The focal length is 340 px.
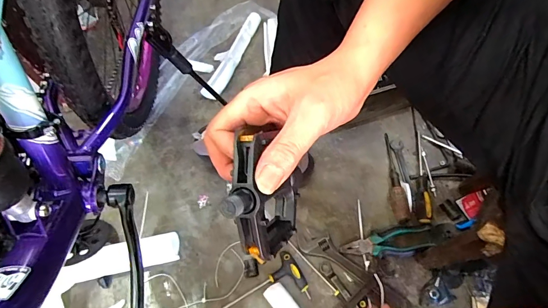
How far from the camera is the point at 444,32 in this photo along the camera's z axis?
0.364 metres

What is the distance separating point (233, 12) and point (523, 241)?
0.846 m

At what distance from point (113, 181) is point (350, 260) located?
0.550 m

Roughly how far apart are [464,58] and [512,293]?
10.33 inches

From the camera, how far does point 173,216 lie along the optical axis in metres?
0.730

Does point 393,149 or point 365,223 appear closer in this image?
point 365,223

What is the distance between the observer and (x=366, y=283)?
25.43 inches

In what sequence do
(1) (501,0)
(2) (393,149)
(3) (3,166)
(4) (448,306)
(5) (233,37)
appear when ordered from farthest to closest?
1. (5) (233,37)
2. (2) (393,149)
3. (4) (448,306)
4. (1) (501,0)
5. (3) (3,166)

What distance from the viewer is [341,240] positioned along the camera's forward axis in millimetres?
692

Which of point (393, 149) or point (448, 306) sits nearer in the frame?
point (448, 306)

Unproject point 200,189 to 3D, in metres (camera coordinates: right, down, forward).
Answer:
(-0.165, 0.080, 0.753)

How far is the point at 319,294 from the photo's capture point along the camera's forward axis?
65.3 cm

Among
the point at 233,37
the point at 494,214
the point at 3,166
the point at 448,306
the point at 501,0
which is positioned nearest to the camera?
the point at 3,166

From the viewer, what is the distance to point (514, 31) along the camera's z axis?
1.139 feet

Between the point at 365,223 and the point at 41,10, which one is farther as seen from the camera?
the point at 365,223

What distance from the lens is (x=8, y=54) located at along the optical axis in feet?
0.884

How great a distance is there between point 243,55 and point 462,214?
0.652 meters

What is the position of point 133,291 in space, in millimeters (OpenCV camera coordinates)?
(-174, 171, 415)

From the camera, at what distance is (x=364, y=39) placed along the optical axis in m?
0.270

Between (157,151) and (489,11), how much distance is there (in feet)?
2.255

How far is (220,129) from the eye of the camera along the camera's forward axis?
0.819 feet

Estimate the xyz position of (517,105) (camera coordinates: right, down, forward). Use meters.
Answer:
(0.257, -0.051, 0.353)

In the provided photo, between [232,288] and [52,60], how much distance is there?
0.493 m
